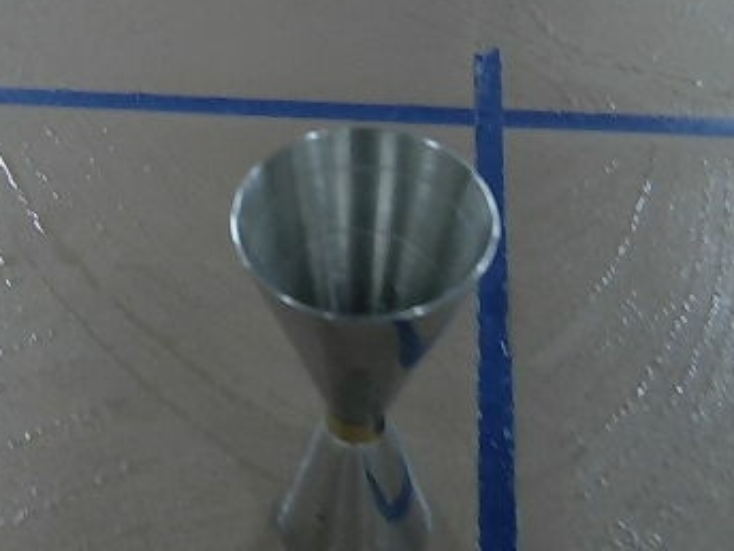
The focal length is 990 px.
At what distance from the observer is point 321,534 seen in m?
0.25

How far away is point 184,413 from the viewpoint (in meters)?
0.29

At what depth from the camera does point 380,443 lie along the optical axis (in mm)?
234

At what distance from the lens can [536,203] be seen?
349 millimetres

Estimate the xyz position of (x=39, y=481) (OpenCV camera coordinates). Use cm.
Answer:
(-9.2, 5.8, 27.1)

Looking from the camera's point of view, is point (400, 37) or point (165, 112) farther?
point (400, 37)

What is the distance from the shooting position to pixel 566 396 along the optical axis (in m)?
0.29

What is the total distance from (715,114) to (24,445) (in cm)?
27.2

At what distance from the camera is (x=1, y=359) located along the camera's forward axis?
0.982ft

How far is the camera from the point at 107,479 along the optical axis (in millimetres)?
273

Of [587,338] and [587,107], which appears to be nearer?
[587,338]

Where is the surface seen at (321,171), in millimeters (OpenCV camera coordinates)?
(-9, -20, 194)

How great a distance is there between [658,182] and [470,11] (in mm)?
117

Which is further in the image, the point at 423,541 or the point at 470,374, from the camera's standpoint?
the point at 470,374

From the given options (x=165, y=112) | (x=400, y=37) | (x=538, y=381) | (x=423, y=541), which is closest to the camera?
(x=423, y=541)

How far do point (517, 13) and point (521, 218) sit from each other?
119 millimetres

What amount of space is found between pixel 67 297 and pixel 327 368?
0.505 ft

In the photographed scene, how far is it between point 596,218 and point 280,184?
18.1 centimetres

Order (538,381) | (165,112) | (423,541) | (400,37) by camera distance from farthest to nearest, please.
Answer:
(400,37) > (165,112) > (538,381) > (423,541)

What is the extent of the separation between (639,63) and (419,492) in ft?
0.71

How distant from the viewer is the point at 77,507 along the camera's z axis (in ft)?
0.88

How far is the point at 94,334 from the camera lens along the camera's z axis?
307mm

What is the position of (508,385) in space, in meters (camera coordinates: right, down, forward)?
(0.042, 0.033, 0.298)
